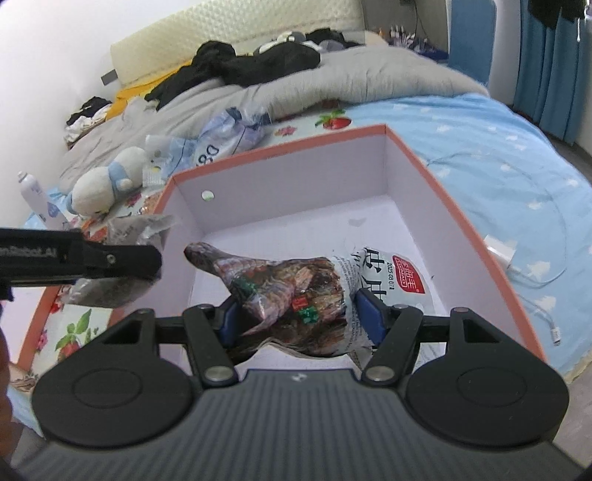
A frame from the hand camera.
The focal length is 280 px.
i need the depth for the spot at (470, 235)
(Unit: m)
The spot at (470, 235) lies at roughly 0.175 m from the camera.
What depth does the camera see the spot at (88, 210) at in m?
The spot at (88, 210) is at a depth of 0.497 m.
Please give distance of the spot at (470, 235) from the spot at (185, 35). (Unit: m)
Going straight from the spot at (470, 235) to the spot at (185, 35) covers 1.975 m.
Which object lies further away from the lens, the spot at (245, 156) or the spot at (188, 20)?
Of the spot at (245, 156) and the spot at (188, 20), the one with the larger depth is the spot at (188, 20).
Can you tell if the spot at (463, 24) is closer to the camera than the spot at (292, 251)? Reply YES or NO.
NO.
